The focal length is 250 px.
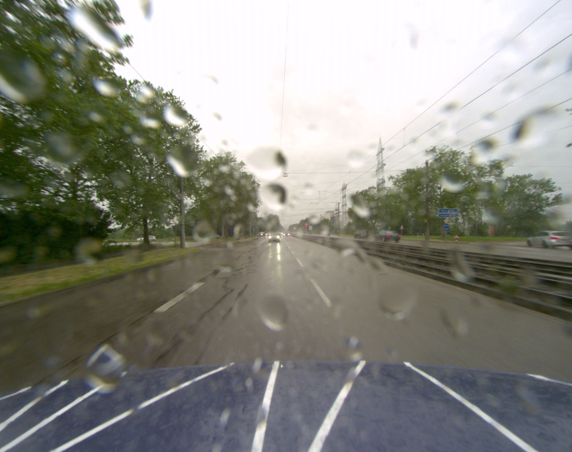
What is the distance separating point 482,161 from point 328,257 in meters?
38.3

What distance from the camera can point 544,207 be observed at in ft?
205

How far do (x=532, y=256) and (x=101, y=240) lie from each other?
3592cm

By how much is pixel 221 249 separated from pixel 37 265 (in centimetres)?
1425

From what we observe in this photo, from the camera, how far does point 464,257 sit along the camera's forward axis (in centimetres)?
1405

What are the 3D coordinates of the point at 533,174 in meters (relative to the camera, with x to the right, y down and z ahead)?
(54.76, -11.35, 58.83)

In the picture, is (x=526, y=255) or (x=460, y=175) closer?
(x=526, y=255)

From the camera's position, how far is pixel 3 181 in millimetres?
10314

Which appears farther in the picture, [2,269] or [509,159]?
[509,159]

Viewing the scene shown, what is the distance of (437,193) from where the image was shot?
37.8 metres

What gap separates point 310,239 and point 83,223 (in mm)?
27676

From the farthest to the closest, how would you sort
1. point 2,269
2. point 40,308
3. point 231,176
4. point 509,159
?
point 231,176 > point 509,159 > point 2,269 > point 40,308

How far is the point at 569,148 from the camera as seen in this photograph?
73.8 feet

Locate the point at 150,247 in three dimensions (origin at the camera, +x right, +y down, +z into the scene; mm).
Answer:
(-16482, 2550, 30181)

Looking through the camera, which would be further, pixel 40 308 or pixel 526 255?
pixel 526 255

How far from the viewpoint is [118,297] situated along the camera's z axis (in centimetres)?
667

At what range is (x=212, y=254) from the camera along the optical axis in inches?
781

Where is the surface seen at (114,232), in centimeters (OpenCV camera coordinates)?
(-1863, 74, 2684)

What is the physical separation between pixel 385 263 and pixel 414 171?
118 feet

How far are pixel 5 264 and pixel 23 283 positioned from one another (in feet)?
22.2

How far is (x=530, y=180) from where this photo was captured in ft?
190

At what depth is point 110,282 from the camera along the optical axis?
8833 mm

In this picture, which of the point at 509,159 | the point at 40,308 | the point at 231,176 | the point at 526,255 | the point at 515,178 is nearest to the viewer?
the point at 40,308
